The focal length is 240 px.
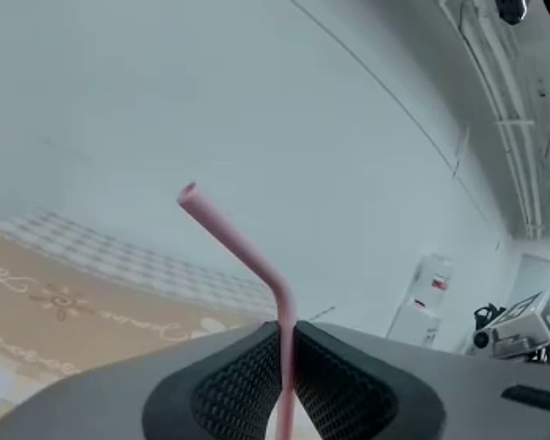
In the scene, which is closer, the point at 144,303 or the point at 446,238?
the point at 144,303

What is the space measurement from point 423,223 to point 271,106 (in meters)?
1.512

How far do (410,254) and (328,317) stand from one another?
0.857 m

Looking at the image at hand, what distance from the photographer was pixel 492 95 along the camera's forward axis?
1412 millimetres

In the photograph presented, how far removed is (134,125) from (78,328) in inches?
30.08

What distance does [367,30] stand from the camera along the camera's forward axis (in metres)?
1.197

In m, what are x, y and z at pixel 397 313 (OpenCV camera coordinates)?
(1.001, 0.782, 1.768)

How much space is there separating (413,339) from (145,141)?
6.962 feet

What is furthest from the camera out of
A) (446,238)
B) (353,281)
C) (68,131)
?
(446,238)

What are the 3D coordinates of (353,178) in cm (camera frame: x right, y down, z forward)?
(45.8, -23.6, 132.2)

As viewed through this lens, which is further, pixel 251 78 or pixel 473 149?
pixel 473 149

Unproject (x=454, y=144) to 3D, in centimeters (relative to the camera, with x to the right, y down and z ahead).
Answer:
(168.2, -69.0, 182.1)

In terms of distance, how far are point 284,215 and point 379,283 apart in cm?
94.7

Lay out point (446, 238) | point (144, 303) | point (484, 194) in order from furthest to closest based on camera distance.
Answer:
point (484, 194) → point (446, 238) → point (144, 303)

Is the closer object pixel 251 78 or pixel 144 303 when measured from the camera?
pixel 144 303

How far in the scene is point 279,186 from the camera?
44.38 inches

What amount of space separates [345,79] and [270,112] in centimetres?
54.2

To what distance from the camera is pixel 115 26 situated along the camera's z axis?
674 millimetres

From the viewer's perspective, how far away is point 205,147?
94.4 centimetres

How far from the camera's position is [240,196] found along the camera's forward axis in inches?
41.30

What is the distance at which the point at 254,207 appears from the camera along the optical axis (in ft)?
3.567

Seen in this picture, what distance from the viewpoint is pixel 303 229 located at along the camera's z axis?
48.34 inches

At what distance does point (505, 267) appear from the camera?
3268 mm
